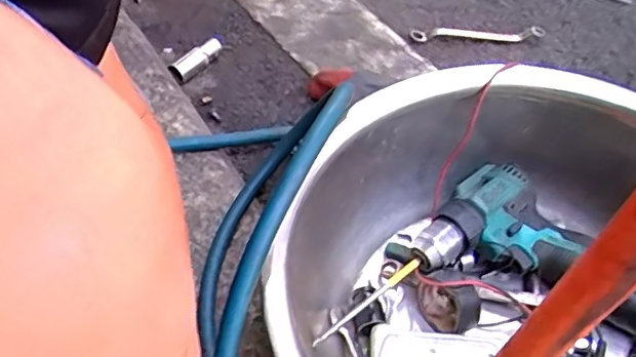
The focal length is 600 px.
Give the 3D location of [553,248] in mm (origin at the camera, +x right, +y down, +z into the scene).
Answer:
(221, 66, 560)

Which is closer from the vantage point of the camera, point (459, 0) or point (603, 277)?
point (603, 277)

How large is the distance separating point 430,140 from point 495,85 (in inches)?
3.27

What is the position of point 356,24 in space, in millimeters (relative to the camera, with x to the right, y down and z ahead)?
(54, -217, 835)

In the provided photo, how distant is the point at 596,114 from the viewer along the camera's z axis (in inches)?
21.81

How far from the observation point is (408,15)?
0.853 m

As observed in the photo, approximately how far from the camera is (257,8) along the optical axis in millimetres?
853

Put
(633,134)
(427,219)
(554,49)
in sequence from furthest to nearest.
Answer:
(554,49)
(427,219)
(633,134)

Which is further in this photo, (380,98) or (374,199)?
(374,199)

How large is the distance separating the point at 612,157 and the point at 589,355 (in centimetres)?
17.9

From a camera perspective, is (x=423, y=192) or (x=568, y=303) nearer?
(x=568, y=303)

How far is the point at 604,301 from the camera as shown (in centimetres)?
30.1

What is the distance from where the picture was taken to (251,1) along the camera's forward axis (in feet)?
2.856

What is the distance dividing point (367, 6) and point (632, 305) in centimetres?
53.4

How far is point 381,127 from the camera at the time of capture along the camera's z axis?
549 mm

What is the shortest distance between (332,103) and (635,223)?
0.768 feet

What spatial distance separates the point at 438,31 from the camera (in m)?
0.801

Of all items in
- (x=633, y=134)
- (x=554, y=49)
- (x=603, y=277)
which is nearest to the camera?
(x=603, y=277)

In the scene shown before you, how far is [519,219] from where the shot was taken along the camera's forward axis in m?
0.573

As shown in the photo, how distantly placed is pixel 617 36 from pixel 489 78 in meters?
0.341

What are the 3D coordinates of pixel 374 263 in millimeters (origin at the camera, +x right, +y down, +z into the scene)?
(57, 84, 593)

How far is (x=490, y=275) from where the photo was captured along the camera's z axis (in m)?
0.587

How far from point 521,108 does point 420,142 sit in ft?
0.334
